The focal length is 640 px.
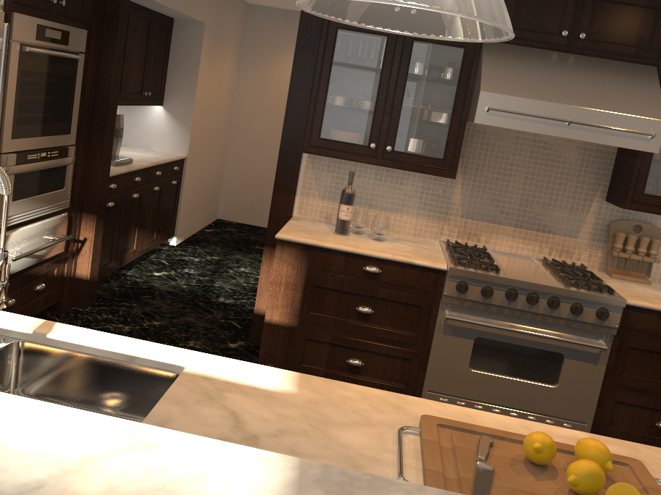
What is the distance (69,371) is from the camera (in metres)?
1.81

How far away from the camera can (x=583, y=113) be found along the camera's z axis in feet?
10.6

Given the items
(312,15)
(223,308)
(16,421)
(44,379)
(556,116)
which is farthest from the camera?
(223,308)

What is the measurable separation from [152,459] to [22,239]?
9.52 ft

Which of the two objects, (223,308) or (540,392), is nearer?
(540,392)

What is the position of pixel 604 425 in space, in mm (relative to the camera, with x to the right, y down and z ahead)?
(1468, 950, 3561)

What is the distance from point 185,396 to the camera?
1.60 metres

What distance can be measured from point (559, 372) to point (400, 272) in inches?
39.3

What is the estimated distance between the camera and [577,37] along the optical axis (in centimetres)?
342

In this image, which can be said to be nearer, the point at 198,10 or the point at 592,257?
the point at 592,257

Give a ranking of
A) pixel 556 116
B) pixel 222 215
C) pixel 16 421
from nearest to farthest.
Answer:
pixel 16 421 → pixel 556 116 → pixel 222 215

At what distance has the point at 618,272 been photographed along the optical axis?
391 cm

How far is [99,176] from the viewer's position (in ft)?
13.7

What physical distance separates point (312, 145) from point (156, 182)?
227cm

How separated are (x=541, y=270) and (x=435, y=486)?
256cm

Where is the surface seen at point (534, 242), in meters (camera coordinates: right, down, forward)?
(1.26, -0.04, 3.98)

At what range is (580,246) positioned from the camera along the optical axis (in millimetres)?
3962

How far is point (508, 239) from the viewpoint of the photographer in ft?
13.1

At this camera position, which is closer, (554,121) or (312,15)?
(554,121)

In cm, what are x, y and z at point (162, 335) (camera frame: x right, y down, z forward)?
(-109, 57, 418)

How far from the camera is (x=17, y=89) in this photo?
3180 millimetres

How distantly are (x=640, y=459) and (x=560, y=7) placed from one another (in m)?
2.54

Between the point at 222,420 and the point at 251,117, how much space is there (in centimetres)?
632
